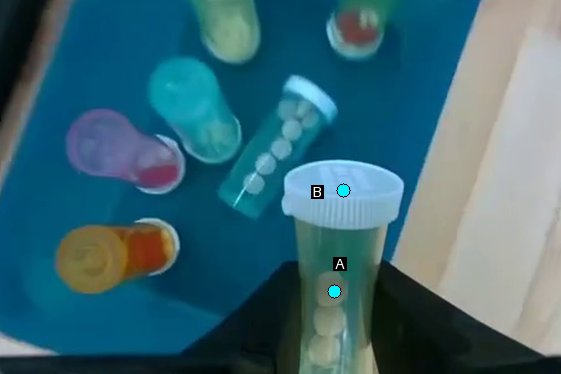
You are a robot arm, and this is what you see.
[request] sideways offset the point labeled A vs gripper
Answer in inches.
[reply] Left by 0.1 inches
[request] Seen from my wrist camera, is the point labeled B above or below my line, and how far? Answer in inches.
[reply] Up by 1.2 inches
